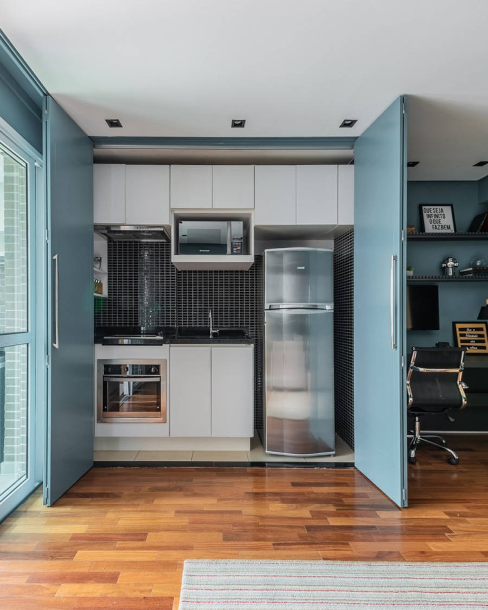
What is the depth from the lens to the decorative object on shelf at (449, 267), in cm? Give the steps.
Edge pixels: (449, 256), (449, 277)
Real size across the view ≈ 21.7 cm
Size in the image = 277 − 256 = 21 px
Focal length ≈ 420 px
Distance = focal length × real size ÷ size in the image = 420 × 21.7 ÷ 21 = 434.0 cm
